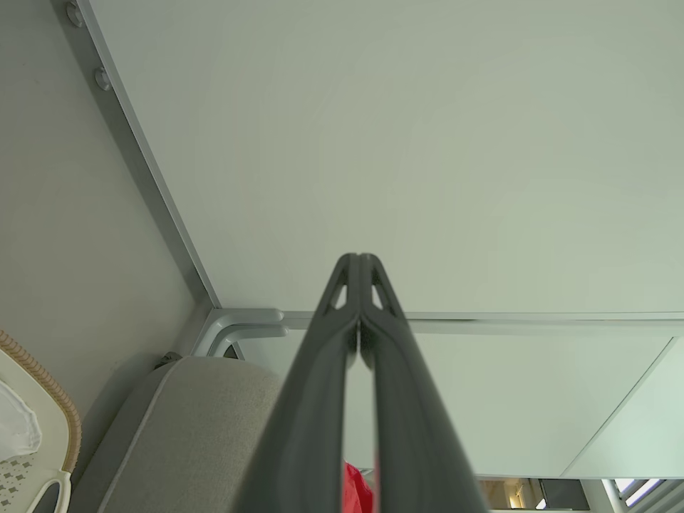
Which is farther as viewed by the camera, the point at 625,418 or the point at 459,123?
the point at 625,418

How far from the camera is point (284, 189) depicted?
69.5 centimetres

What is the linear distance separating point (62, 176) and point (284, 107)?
0.400 metres

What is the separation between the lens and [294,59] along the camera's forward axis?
0.564 m

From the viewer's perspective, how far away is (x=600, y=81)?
0.522 m

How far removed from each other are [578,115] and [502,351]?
0.573m

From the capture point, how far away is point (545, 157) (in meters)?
0.603

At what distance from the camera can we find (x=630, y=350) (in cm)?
81.9

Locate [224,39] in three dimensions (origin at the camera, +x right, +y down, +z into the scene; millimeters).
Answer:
(-185, -344, 554)

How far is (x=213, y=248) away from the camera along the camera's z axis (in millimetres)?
792

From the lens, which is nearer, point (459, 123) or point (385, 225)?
point (459, 123)

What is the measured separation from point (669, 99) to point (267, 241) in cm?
76.0

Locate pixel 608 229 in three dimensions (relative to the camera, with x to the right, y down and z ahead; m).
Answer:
(0.527, -0.054, 0.659)

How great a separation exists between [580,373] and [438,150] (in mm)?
730

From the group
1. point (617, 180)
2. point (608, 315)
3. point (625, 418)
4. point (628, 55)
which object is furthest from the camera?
point (625, 418)

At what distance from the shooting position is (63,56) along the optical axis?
23.64 inches

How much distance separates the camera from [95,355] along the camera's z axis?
2.046 feet

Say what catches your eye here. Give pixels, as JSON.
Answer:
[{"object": "red scrap", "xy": [355, 492]}]
